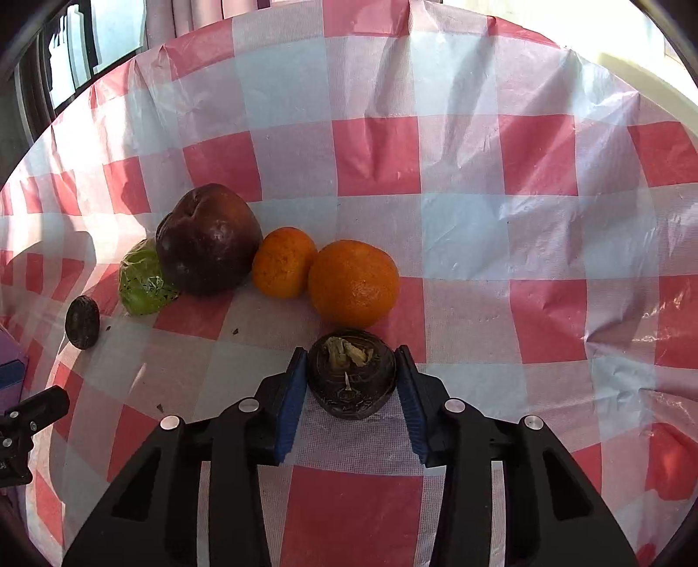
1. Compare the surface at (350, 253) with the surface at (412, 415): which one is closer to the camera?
The surface at (412, 415)
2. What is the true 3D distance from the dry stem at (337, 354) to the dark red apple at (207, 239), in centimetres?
9 centimetres
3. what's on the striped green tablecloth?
the cloth is checked with red, not striped green
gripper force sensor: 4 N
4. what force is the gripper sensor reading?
the gripper force sensor reads 4 N.
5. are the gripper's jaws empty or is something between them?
a dark round fruit is between them
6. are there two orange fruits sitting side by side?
yes, two orange fruits are next to each other.
